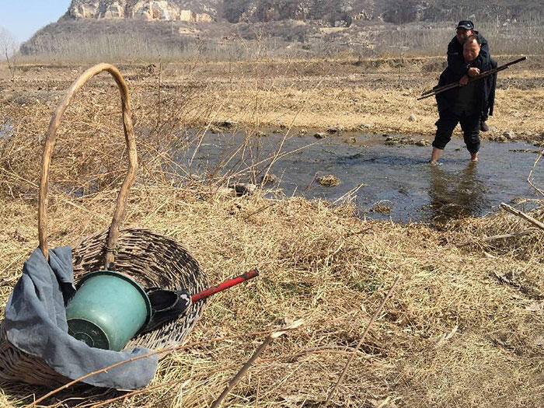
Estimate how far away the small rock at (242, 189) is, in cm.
560.2
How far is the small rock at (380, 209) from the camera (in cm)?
632.0
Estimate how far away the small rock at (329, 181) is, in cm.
773.8
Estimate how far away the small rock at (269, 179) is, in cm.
748.8
